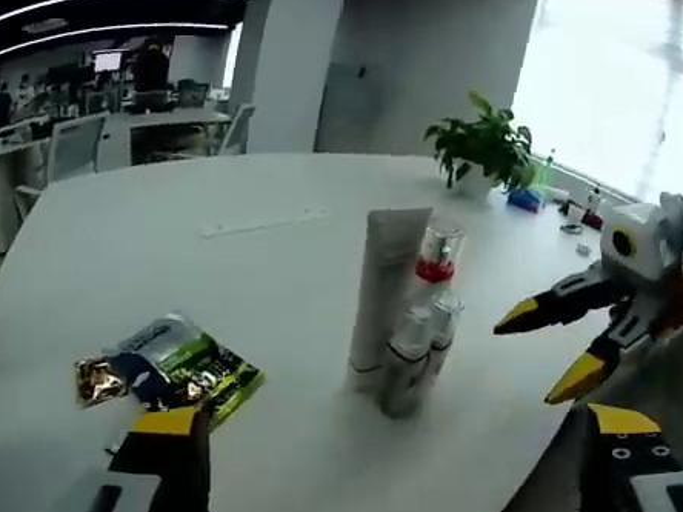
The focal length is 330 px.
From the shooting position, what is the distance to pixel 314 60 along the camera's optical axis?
2756 millimetres

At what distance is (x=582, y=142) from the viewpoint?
1.782 meters

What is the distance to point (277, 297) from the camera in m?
0.429

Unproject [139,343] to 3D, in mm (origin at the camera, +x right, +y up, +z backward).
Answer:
(-235, -95, -309)

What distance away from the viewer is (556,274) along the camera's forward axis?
0.621m

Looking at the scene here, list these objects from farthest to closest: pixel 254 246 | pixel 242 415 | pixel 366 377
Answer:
pixel 254 246
pixel 366 377
pixel 242 415

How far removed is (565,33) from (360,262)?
263.4 centimetres

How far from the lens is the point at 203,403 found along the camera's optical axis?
26.5 cm

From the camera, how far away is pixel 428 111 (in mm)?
2798

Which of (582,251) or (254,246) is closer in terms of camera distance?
(254,246)

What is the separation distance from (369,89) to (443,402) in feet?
11.878

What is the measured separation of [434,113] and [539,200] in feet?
6.649

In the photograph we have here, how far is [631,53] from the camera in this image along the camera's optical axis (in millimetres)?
1253

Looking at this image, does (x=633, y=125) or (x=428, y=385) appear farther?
(x=633, y=125)

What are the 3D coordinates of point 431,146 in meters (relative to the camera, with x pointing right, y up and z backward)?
(0.818, 1.035, -2.848)

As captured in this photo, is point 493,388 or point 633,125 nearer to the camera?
point 493,388

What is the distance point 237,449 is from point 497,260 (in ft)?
2.001

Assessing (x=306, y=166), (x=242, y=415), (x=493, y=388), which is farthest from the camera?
(x=306, y=166)

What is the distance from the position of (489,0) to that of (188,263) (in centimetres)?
316.2

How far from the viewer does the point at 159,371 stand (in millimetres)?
283

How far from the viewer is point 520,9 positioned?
183.9cm

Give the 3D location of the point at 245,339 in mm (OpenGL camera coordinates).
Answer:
(-113, -93, -354)

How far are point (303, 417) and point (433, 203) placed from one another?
0.776 m
